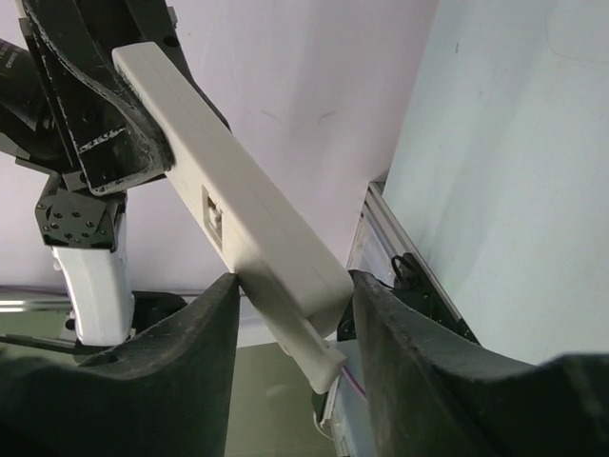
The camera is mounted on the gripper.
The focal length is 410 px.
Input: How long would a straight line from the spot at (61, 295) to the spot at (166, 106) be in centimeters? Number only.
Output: 84.0
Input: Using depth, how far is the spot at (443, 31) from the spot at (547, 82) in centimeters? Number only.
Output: 23.1
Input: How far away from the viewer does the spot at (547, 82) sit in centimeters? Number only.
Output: 39.3
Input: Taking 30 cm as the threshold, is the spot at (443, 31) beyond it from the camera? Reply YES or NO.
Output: YES
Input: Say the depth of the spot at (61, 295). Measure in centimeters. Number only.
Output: 83.6
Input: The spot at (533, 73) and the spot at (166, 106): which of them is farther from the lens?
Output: spot at (533, 73)
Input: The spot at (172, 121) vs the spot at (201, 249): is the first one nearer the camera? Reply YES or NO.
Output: YES
